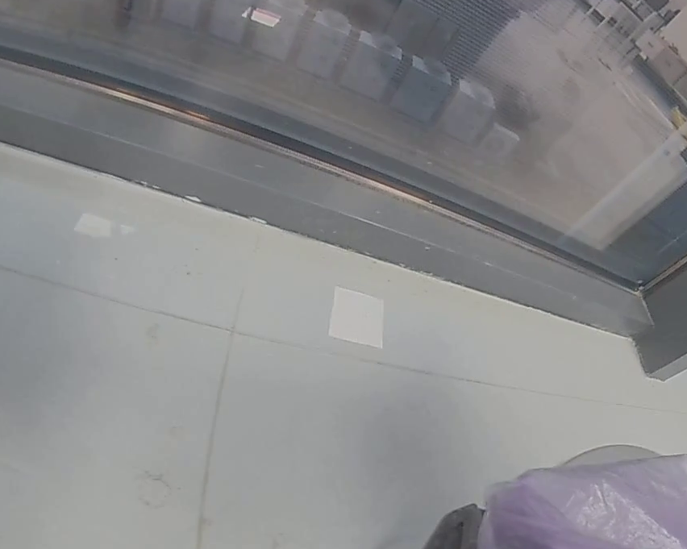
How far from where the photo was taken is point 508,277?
0.547m

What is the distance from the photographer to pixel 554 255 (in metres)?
0.599

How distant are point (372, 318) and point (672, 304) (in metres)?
0.523

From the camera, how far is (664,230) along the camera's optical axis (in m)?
0.531

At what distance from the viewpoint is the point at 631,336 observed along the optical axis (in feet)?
2.052

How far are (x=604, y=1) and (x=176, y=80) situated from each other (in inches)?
18.44

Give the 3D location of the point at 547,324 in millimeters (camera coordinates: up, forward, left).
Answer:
(-76, 579, -306)

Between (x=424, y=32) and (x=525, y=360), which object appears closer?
(x=424, y=32)

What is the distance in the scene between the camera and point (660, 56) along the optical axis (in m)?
0.342

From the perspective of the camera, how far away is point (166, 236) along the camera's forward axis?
448mm

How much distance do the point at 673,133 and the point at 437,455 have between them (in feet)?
1.617

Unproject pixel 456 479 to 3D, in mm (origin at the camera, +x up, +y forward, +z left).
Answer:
(-213, 393, -108)

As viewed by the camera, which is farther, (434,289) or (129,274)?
(434,289)

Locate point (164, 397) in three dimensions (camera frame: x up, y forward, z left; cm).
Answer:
(-10.1, 35.6, 15.6)

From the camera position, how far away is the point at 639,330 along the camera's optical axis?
1.996 ft

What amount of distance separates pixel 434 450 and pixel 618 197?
0.434 metres

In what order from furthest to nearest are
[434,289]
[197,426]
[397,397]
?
[434,289] > [397,397] > [197,426]

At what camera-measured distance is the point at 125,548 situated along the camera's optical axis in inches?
10.86

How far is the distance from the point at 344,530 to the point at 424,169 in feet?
1.390

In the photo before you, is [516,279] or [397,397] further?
[516,279]

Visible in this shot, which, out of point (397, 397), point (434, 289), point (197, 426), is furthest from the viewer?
point (434, 289)

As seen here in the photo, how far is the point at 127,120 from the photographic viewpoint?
45.1 cm

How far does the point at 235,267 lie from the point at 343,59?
246 mm
